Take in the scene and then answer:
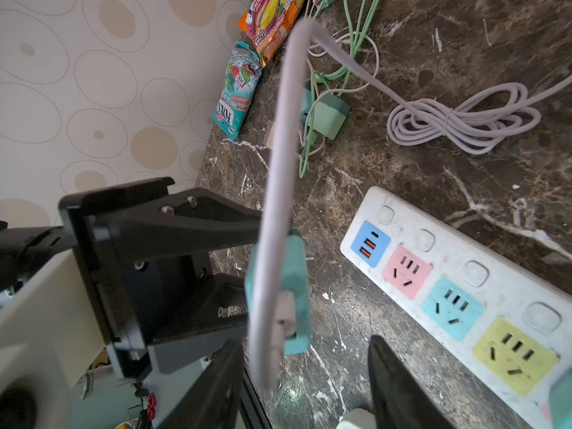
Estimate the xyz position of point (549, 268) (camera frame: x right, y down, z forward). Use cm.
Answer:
(19.2, 3.7, 15.9)

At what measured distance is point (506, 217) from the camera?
0.18 metres

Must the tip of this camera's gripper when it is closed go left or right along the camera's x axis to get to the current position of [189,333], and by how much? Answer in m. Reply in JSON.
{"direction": "left", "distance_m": 0.057}

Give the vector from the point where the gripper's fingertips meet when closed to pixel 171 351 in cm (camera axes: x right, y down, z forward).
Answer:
(-6.5, 1.7, 3.6)

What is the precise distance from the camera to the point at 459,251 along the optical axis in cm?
17.8

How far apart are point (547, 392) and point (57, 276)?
0.906 ft

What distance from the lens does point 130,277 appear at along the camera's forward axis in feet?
0.41

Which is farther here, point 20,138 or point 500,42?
point 20,138

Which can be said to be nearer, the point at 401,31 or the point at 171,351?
the point at 171,351

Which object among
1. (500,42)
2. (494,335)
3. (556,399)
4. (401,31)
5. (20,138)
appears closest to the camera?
(556,399)

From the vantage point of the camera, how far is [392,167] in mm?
255

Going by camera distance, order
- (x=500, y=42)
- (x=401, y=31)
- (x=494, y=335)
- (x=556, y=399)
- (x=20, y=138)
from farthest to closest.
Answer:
1. (x=20, y=138)
2. (x=401, y=31)
3. (x=500, y=42)
4. (x=494, y=335)
5. (x=556, y=399)

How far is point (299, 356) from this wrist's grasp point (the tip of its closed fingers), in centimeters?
27.6

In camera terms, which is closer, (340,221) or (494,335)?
(494,335)

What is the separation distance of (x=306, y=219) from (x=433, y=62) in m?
0.23

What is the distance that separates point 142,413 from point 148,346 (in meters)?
0.88

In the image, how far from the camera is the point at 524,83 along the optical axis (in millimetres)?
178

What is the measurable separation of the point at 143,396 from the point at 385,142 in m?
0.96

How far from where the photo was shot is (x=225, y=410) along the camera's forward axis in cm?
7.9

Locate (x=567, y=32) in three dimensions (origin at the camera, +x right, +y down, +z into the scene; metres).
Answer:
(0.211, -0.128, 0.161)

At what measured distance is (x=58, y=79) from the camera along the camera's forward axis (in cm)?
50.2

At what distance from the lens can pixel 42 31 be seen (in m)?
0.46

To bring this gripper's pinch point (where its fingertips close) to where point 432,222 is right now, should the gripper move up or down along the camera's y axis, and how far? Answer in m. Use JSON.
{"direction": "up", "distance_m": 0.043}

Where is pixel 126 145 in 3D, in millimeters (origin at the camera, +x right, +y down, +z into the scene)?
(-379, -156, 609)

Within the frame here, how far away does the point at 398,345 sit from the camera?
0.772ft

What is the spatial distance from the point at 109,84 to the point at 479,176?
2.239 feet

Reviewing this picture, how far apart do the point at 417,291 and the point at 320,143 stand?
0.720 ft
